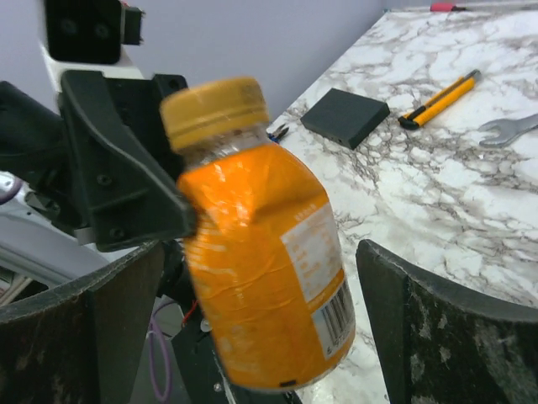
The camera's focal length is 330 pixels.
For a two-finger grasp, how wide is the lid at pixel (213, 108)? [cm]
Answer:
2.0 cm
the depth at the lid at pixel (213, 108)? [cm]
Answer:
12.9 cm
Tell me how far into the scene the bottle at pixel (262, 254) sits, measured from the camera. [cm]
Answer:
12.5 cm
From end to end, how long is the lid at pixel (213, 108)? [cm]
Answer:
4.3 cm
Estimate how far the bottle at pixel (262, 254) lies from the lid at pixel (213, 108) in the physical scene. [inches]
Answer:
2.3 in
